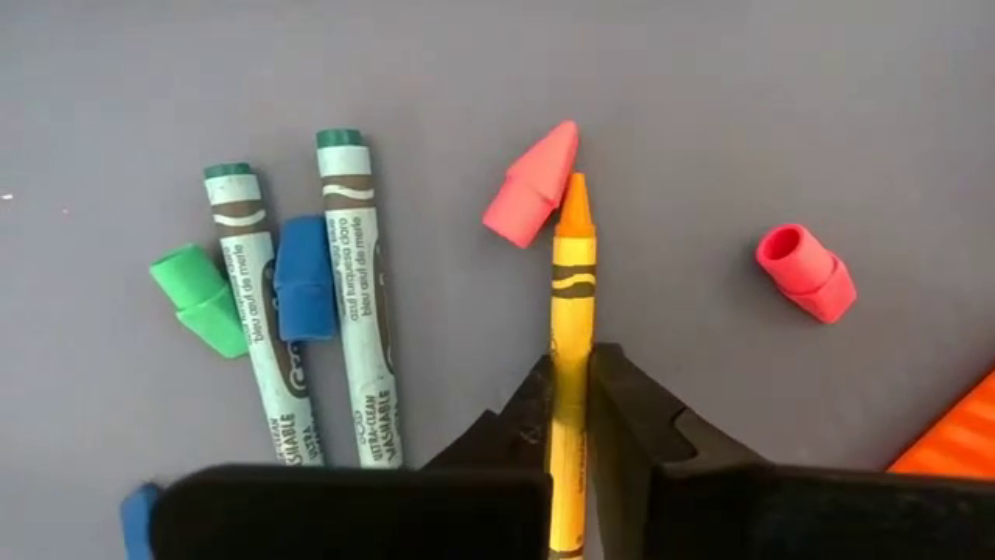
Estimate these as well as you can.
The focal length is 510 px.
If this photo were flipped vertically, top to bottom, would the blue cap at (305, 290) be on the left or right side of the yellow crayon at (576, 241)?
left

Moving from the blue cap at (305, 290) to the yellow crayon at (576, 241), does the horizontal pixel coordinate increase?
yes

